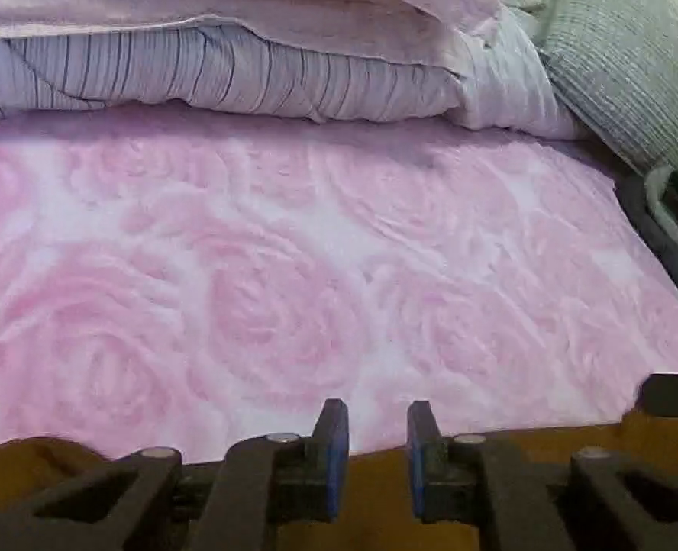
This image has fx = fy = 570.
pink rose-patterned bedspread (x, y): <217, 278>
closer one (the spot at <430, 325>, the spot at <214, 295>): the spot at <214, 295>
